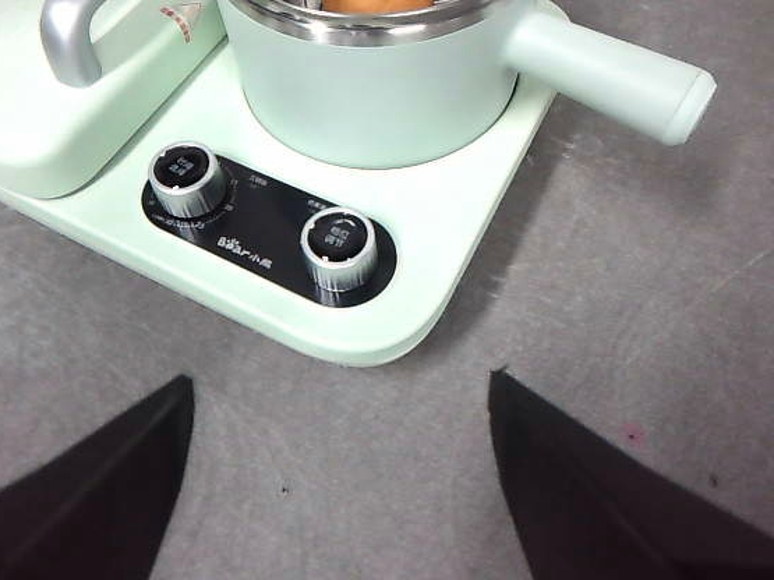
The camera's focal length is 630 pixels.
If a crop mistakenly cut the handle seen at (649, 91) out of the photo, which half was removed, left or right?
Answer:
right
For someone behind the camera facing the same way, is the handle on their right-hand side?
Answer:
yes
